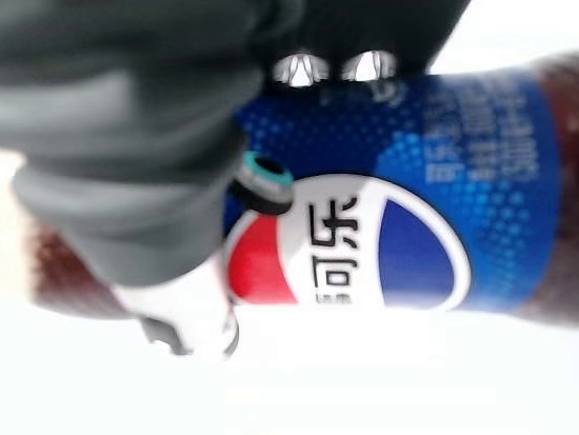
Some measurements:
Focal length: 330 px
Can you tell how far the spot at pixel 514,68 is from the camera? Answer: 0.076 meters.
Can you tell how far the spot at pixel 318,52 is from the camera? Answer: 0.076 meters.
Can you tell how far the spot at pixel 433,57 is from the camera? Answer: 0.080 meters.
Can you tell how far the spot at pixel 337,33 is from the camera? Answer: 0.072 meters.
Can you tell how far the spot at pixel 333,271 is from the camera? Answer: 0.077 meters.
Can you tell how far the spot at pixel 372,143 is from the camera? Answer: 0.070 meters.
